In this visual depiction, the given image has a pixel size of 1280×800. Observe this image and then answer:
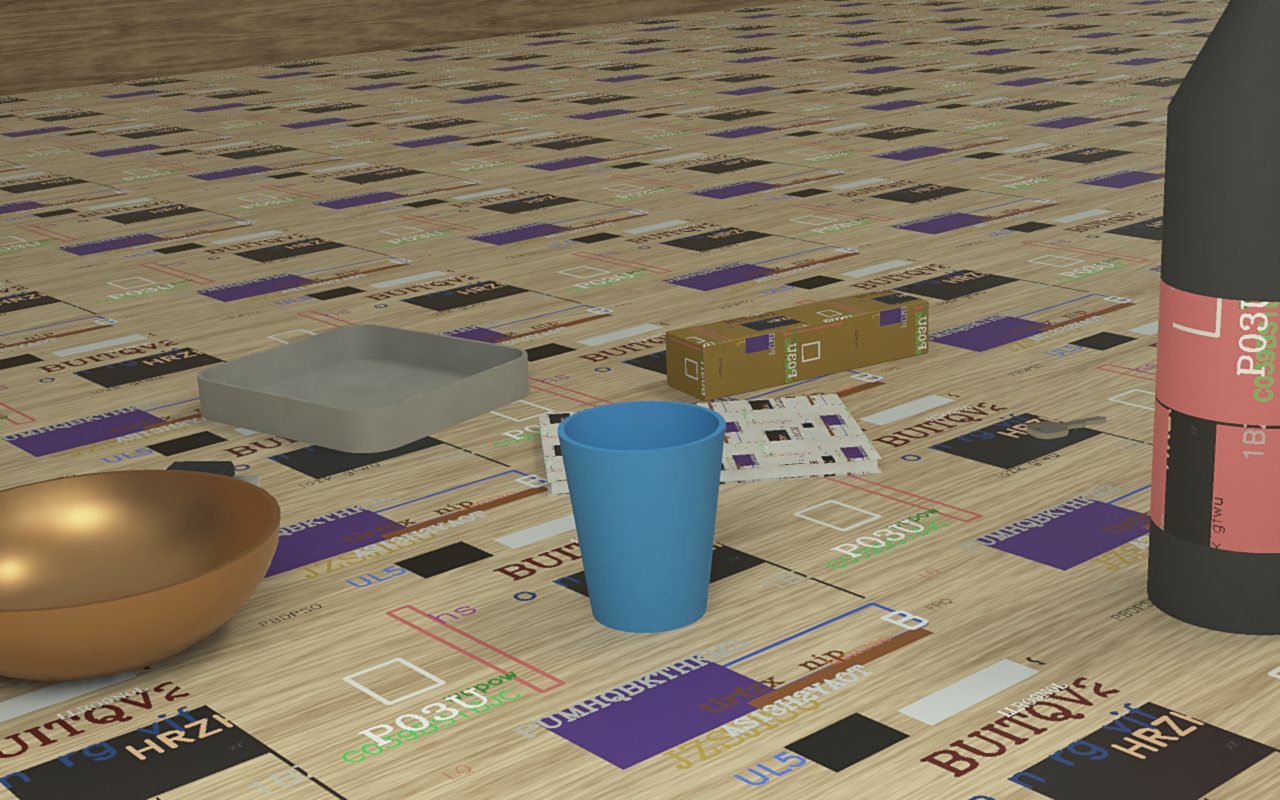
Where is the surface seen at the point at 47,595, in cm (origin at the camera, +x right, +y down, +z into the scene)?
(-29.5, 9.7, 90.4)

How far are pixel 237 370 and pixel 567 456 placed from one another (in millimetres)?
479

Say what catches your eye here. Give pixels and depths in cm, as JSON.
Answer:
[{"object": "box", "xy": [796, 343], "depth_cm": 122.9}, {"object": "bowl", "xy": [125, 556], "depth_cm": 92.6}]

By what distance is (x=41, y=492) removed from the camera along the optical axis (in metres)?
0.924

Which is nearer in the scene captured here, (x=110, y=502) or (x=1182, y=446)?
(x=1182, y=446)

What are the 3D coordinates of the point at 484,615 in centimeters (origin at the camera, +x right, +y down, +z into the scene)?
(-7.5, 10.4, 87.9)

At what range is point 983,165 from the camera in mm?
2016

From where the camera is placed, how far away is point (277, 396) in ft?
3.799

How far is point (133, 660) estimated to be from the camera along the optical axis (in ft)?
2.631

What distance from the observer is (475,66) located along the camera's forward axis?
3174 millimetres

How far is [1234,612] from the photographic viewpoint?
2.695ft

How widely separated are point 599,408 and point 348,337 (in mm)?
487

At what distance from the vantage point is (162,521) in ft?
3.058

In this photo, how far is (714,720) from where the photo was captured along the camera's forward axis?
764 mm

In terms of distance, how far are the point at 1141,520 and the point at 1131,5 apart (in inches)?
119.07

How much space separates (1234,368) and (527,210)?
3.803 feet

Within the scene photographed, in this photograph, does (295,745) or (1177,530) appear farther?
(1177,530)

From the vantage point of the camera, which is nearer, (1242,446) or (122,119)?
(1242,446)
